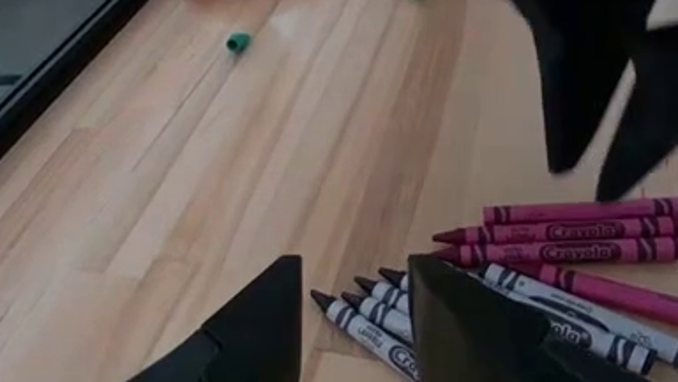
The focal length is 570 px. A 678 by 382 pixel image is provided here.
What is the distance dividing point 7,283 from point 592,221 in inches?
10.70

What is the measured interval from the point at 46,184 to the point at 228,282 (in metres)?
0.152

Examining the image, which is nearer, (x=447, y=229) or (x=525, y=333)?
(x=525, y=333)

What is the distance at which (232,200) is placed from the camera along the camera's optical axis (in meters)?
0.288

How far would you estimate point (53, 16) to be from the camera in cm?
263.9

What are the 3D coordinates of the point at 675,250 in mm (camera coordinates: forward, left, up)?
(216, -125, -22)

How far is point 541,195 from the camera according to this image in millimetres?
252

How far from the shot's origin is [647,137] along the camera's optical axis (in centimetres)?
18.6

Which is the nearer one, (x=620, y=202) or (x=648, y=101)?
(x=648, y=101)

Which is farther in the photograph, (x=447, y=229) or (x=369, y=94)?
(x=369, y=94)

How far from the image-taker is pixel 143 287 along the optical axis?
0.850 feet

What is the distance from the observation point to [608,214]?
233 mm

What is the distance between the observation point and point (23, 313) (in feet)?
0.859

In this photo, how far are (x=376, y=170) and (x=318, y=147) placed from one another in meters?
0.038

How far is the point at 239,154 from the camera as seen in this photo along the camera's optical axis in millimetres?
312

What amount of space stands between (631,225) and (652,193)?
2.7 centimetres

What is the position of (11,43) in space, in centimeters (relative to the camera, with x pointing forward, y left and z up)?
(252.5, 149.6, 67.4)

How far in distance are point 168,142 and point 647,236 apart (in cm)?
25.0

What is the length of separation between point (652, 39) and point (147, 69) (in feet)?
1.087

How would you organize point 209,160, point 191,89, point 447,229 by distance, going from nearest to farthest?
point 447,229 < point 209,160 < point 191,89

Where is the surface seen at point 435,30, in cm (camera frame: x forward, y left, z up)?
(36.1, -6.0, 10.0)

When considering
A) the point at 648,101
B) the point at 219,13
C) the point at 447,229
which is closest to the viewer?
the point at 648,101

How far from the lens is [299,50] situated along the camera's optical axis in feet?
1.236
